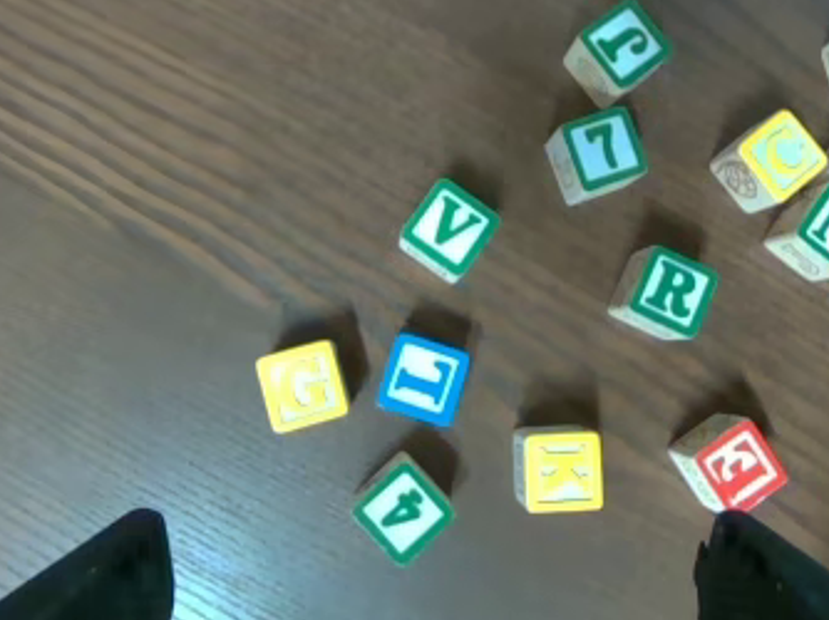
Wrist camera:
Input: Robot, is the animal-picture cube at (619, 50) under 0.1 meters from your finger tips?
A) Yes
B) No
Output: B
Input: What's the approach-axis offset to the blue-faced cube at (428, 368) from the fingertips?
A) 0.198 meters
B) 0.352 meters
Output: A
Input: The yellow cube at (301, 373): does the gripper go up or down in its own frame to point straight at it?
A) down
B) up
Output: A
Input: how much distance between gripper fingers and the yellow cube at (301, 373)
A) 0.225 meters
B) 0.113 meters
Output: A
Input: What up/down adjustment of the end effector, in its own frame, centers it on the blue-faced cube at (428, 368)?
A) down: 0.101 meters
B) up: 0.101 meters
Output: A
